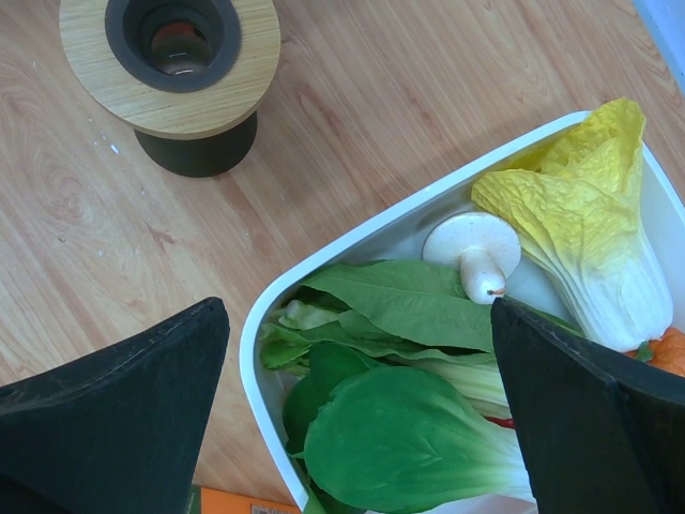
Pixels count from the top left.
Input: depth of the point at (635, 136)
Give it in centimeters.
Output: 30.1 cm
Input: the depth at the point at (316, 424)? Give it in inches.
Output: 10.3 in
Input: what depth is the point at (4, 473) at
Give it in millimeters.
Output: 48 mm
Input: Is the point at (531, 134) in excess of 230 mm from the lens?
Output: Yes
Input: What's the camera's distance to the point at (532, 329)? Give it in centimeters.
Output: 10.1 cm
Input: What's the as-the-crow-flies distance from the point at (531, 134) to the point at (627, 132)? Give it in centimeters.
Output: 6.4 cm
